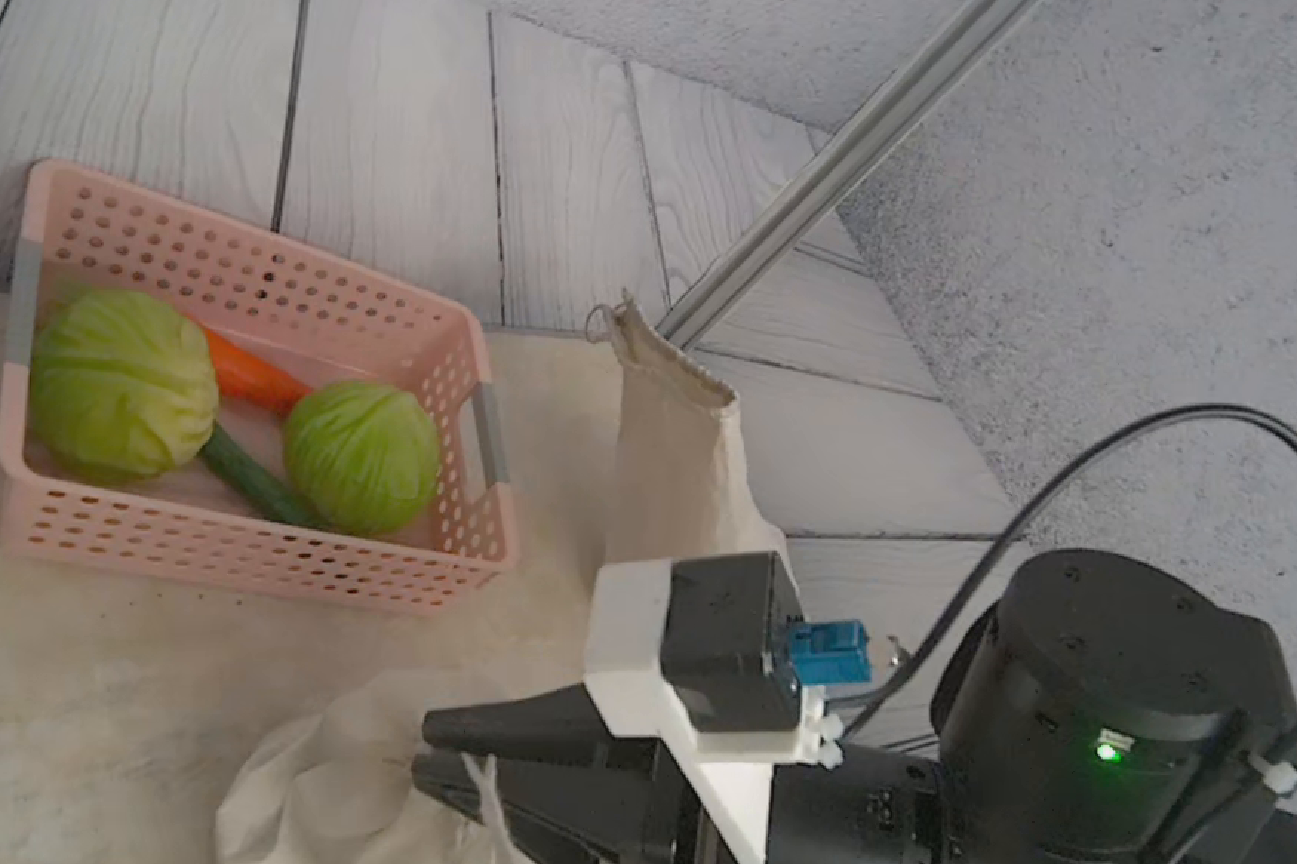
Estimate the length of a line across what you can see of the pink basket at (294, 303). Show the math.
Real size ≈ 21.5 cm
Opposite edges: (237, 589), (290, 239)
Size in pixels = √((290 − 237)² + (589 − 239)²) = 354 px
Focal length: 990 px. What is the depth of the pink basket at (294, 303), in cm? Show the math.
Depth = focal length × real size / size in pixels = 990 × 21.5 / 354 = 60.1 cm
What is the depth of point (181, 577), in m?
0.563
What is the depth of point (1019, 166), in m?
0.815
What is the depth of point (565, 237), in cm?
83.8
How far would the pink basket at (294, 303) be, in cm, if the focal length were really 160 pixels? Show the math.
Depth = focal length × real size / size in pixels = 160 × 21.5 / 354 = 9.7 cm
